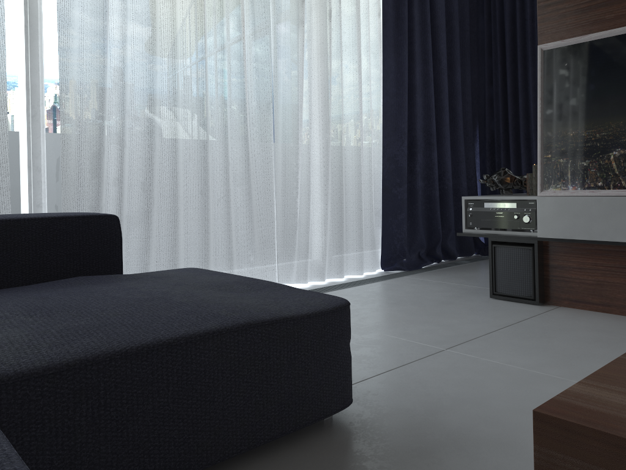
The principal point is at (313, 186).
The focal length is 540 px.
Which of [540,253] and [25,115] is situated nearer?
[25,115]

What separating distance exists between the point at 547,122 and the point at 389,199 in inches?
52.0

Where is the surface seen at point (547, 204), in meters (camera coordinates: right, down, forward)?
(1.06, 0.08, 2.45)

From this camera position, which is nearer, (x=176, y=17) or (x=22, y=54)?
(x=22, y=54)

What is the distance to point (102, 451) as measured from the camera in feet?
2.96

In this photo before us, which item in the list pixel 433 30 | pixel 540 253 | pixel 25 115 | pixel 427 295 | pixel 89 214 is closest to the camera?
pixel 89 214

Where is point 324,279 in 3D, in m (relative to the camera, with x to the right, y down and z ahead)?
(0.07, 0.55, 3.19)

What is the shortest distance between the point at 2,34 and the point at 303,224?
1734 millimetres

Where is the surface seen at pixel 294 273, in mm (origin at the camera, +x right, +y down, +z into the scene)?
(-103, 495, 3072)

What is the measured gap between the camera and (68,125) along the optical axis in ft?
7.41

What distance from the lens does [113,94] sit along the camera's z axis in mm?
2408

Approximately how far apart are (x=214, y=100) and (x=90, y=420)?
204 centimetres

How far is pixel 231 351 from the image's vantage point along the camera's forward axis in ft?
3.53

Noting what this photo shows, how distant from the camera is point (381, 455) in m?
1.15

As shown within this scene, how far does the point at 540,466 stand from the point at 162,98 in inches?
92.0

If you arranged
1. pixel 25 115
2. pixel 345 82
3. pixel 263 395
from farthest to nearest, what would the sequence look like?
pixel 345 82 → pixel 25 115 → pixel 263 395

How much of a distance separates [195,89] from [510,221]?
5.48ft

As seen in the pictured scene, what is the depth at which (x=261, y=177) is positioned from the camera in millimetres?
2924

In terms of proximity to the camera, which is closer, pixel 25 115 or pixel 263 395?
pixel 263 395

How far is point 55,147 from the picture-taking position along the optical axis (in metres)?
2.43

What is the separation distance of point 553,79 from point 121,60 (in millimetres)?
1948

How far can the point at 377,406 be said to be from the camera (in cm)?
140

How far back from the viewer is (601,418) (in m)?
0.52
